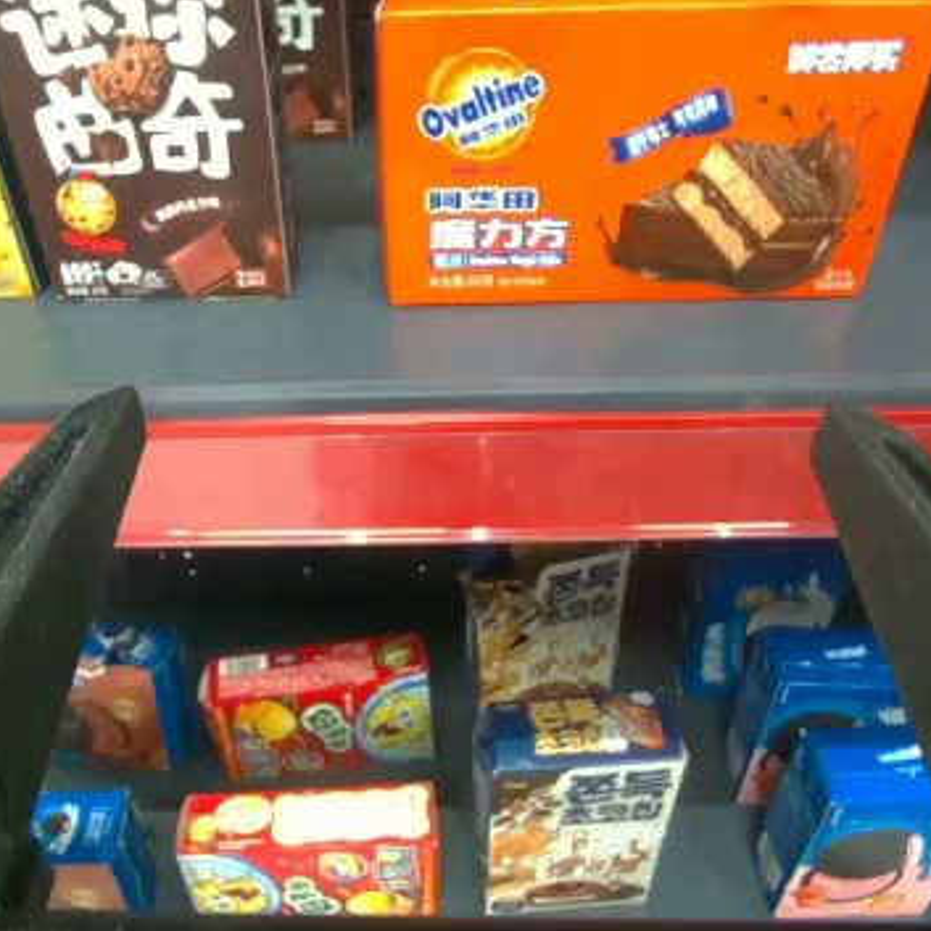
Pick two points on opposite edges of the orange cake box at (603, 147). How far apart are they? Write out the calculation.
True size ≈ 15.9 cm
Edge pixels: (381, 147), (905, 147)
Size in the image = 905 − 381 = 524 px
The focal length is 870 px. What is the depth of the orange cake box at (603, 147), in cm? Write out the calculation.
Distance = focal length × true size / size in the image = 870 × 15.9 / 524 = 26.4 cm
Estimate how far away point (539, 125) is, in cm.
26.0
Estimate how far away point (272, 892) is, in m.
0.469
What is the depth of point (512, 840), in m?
0.460
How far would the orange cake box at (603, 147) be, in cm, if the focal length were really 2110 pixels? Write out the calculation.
Distance = focal length × true size / size in the image = 2110 × 15.9 / 524 = 64.0 cm
